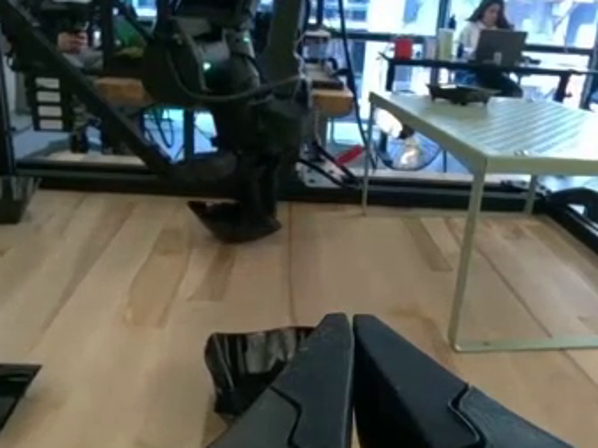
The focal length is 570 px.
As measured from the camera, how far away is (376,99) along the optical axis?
2.079 ft

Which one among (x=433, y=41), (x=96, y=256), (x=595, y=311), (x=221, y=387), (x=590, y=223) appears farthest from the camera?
(x=433, y=41)

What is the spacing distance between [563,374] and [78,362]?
34.7 centimetres

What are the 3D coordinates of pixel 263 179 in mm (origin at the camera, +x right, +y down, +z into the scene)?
(-37, -48, 616)

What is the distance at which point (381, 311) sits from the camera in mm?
487

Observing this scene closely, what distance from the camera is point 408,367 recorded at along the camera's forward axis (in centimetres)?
7.9

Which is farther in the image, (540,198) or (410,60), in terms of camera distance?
(410,60)

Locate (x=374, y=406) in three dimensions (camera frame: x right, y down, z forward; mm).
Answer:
(11, 27, 83)

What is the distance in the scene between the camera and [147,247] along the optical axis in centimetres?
58.7

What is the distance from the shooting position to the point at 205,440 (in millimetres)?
329

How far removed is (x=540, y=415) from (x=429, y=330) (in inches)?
4.57

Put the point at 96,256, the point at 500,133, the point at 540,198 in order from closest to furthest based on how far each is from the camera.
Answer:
the point at 500,133 < the point at 96,256 < the point at 540,198

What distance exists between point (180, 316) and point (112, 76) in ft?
4.97

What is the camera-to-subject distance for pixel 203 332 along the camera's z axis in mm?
441

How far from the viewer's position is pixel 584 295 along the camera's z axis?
1.765ft

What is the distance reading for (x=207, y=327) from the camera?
44.7 cm

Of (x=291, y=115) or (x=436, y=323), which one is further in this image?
(x=291, y=115)

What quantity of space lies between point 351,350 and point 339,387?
0.01 metres

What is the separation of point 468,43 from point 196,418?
161.32 inches

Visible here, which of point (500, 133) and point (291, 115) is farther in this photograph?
point (291, 115)

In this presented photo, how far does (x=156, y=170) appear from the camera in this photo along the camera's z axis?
740 mm

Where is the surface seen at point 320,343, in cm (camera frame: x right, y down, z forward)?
(0.3, 1.9, 9.0)

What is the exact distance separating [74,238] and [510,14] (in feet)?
13.32
